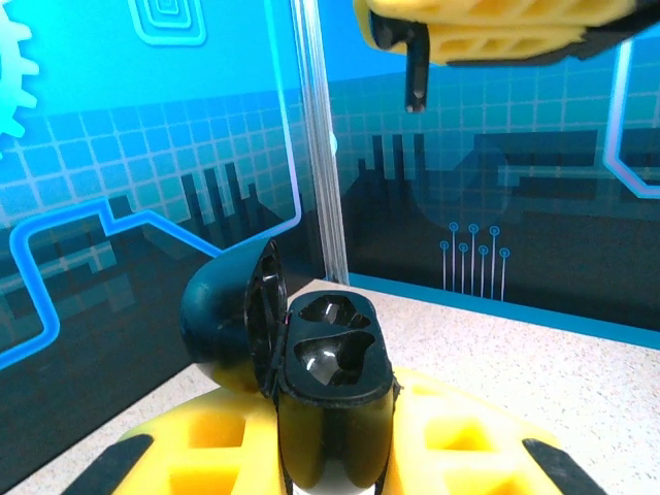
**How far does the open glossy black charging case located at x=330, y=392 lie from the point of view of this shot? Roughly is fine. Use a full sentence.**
The open glossy black charging case located at x=330, y=392 sits 0.06 m from the camera.

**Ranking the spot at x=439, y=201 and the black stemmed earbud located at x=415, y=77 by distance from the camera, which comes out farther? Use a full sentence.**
Measured from the camera, the farther of the spot at x=439, y=201 and the black stemmed earbud located at x=415, y=77 is the spot at x=439, y=201.

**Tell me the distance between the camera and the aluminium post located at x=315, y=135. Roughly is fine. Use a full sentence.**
The aluminium post located at x=315, y=135 appears at a camera distance of 0.81 m.

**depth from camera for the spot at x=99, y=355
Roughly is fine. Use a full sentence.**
The z-distance from the camera to the spot at x=99, y=355 is 0.54 m.

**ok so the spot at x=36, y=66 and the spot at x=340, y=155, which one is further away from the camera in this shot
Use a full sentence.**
For the spot at x=36, y=66 versus the spot at x=340, y=155, the deeper object is the spot at x=340, y=155.

